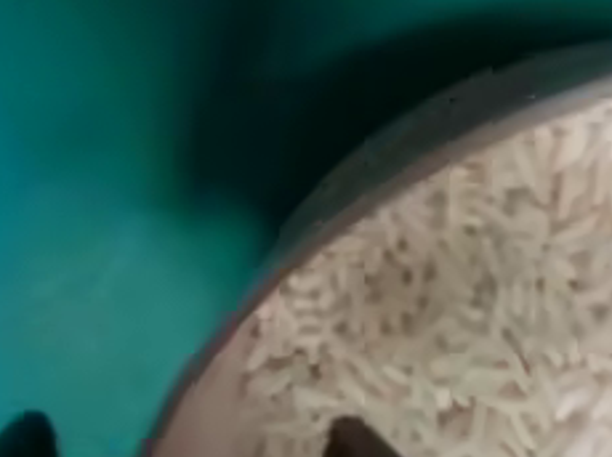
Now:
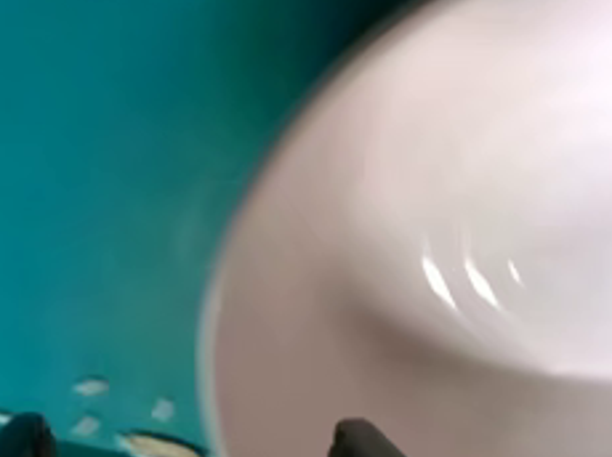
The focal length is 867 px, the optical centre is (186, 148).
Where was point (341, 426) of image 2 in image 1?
on the gripper
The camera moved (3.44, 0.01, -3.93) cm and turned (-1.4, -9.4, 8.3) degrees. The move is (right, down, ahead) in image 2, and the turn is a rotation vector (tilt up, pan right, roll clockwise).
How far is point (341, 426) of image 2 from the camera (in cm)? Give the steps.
In image 1: it moves with the camera, so can't triangulate
Depth by eye ~ 9.1 cm
